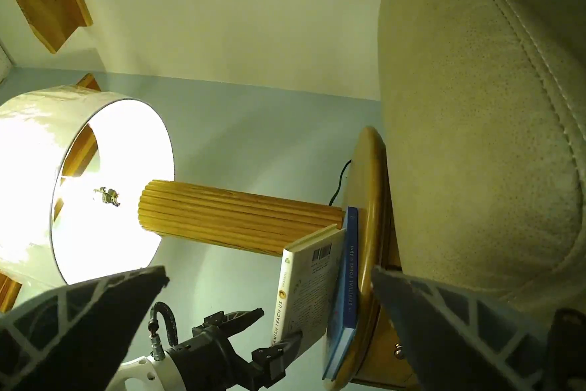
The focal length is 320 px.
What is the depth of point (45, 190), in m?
0.501
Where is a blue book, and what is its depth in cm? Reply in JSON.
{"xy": [344, 314], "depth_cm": 35.9}
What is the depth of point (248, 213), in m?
0.635
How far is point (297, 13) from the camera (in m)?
1.123
